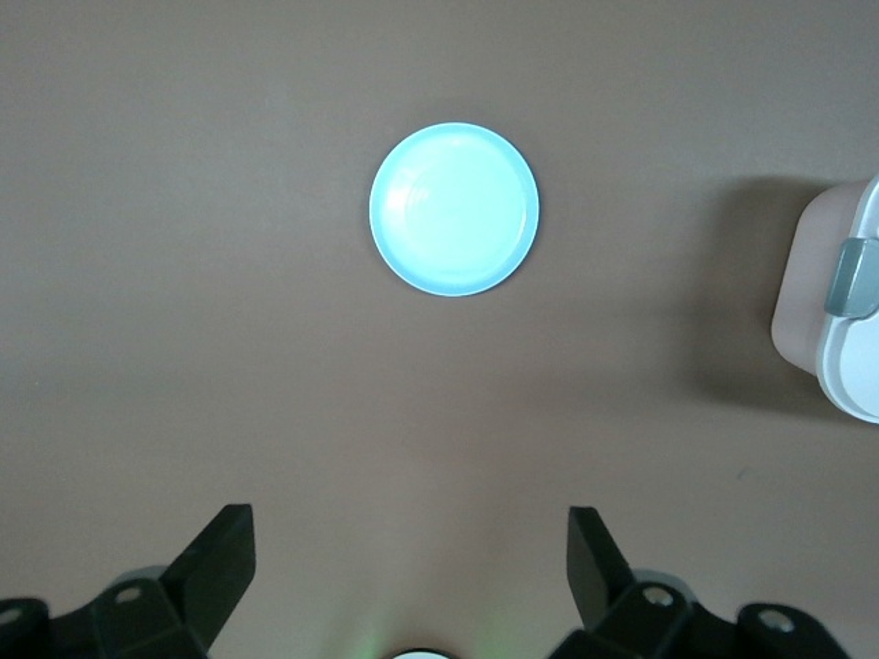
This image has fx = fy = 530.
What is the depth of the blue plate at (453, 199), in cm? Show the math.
Actual size ~ 18.3 cm
Edges: (453, 124), (453, 295)
Size in pixels = 295 - 124 = 171 px
Distance = focal length * actual size / size in pixels = 530 * 18.3 / 171 = 56.7 cm
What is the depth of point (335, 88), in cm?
57.9
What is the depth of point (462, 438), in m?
0.642
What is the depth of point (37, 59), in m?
0.595
